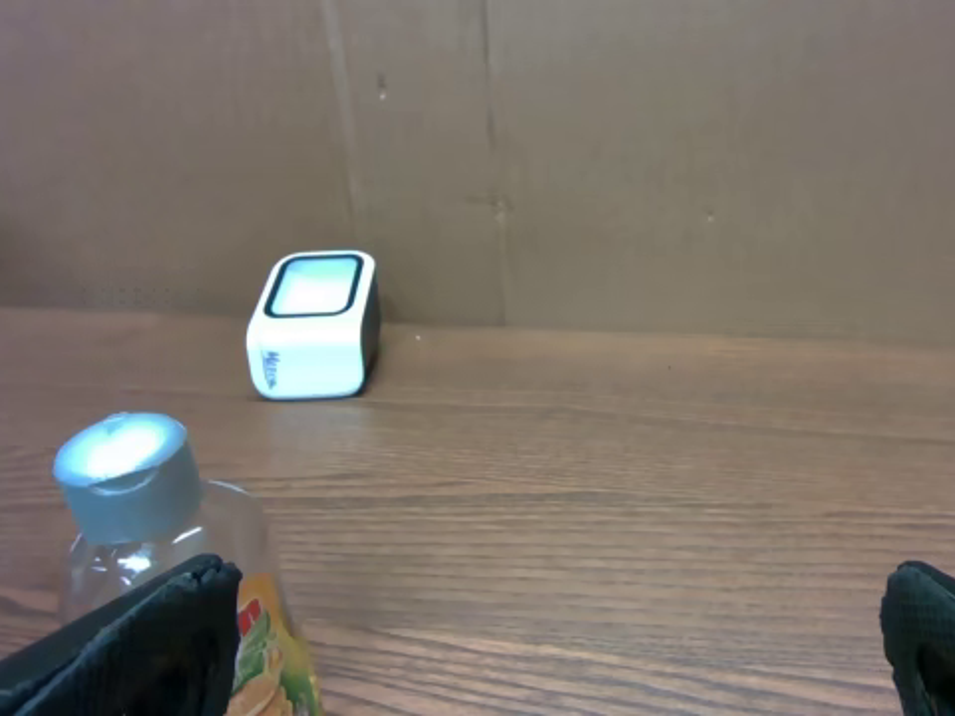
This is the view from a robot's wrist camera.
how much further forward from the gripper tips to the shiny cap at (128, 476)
Approx. 7.2cm
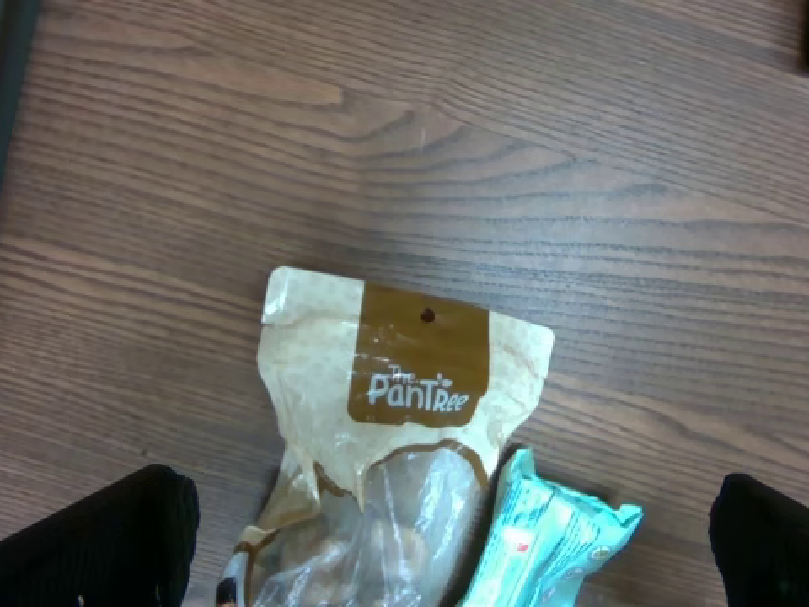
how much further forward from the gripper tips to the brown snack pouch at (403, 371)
Approx. 14.4cm
